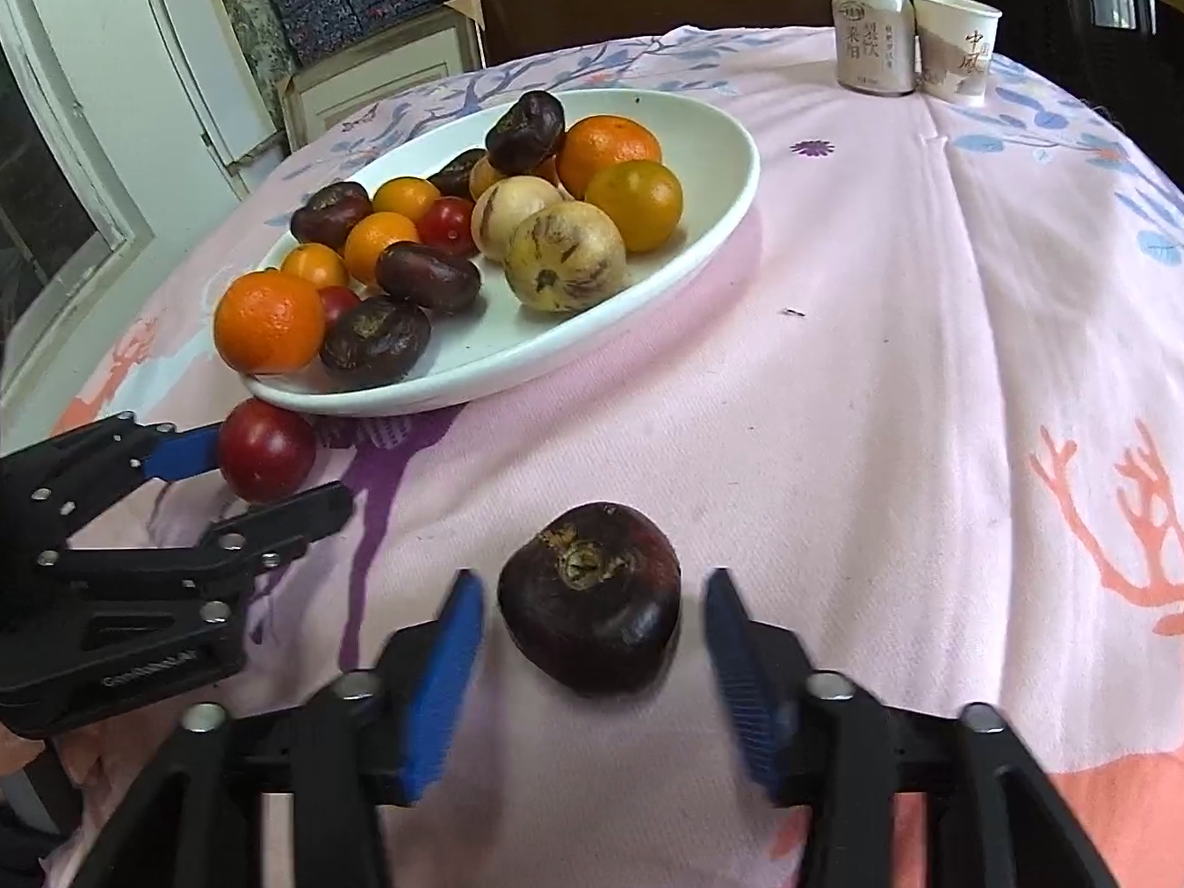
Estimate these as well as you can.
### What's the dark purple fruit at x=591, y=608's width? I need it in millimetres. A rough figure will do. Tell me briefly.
About 39 millimetres across.

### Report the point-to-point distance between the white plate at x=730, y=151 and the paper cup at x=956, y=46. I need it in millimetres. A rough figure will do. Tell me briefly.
Just about 257 millimetres.

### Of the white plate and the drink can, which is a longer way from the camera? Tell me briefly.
The drink can, it's more distant.

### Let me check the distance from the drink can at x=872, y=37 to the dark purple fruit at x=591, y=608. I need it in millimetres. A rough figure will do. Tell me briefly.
It comes to 417 millimetres.

